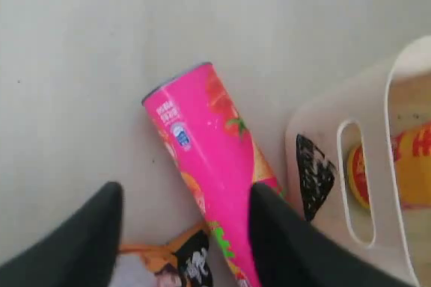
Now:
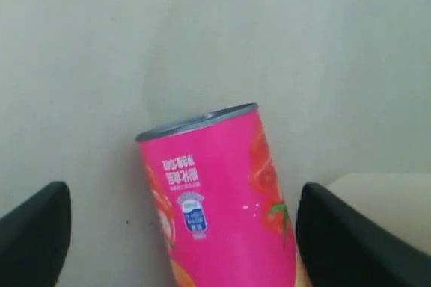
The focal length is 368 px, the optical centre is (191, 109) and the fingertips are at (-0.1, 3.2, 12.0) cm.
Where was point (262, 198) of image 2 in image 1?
[219, 116]
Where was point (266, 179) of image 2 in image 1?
[221, 104]
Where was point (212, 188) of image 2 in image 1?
[186, 116]
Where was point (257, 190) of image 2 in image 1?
[215, 112]
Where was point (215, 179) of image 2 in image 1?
[187, 110]
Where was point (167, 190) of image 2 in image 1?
[164, 126]
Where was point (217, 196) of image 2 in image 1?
[190, 120]
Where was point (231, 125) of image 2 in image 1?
[190, 76]
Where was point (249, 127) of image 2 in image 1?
[203, 75]
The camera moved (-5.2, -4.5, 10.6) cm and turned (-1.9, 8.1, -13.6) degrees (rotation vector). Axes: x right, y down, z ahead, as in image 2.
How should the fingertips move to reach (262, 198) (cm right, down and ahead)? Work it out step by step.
Match in image 1: (219, 116)
Lens distortion: small
With the camera's turn undone = (219, 116) rotated by (1.9, -8.1, 13.6) degrees = (166, 104)
Parallax in x = 166 - 262 = -96 px
Pixels from centre = 166 - 191 = -25 px
Depth = (focal length · move right - pixels from centre · move ahead) / parallax = (368 · (-5.2) - (-25) · 10.6) / (-96) = (-1913.6 - (-265)) / (-96) = -1648.6 / (-96) = 17.2 cm
Right of the camera = (x - centre x) · depth / focal length = (262 - 191) · 17.2 / 368 = 3.3 cm
Down from the camera = (y - centre y) · depth / focal length = (198 - 109) · 17.2 / 368 = 4.2 cm
Offset = (right, down, depth) - fingertips = (3.3, 4.2, 17.2) - (-0.1, 3.2, 12.0) = (3.4, 1.0, 5.2) cm
Would the fingertips close on that exact spot? no
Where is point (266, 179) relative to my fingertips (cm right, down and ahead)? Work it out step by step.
Match in image 1: (221, 104)
Lens distortion: small
With the camera's turn undone = (221, 104) rotated by (1.9, -8.1, 13.6) degrees = (171, 93)
Parallax in x = 171 - 266 = -95 px
Pixels from centre = 171 - 191 = -20 px
Depth = (focal length · move right - pixels from centre · move ahead) / parallax = (368 · (-5.2) - (-20) · 10.6) / (-95) = (-1913.6 - (-212)) / (-95) = -1701.6 / (-95) = 17.9 cm
Right of the camera = (x - centre x) · depth / focal length = (266 - 191) · 17.9 / 368 = 3.6 cm
Down from the camera = (y - centre y) · depth / focal length = (179 - 109) · 17.9 / 368 = 3.4 cm
Offset = (right, down, depth) - fingertips = (3.6, 3.4, 17.9) - (-0.1, 3.2, 12.0) = (3.7, 0.2, 5.9) cm
Would the fingertips close on that exact spot? no
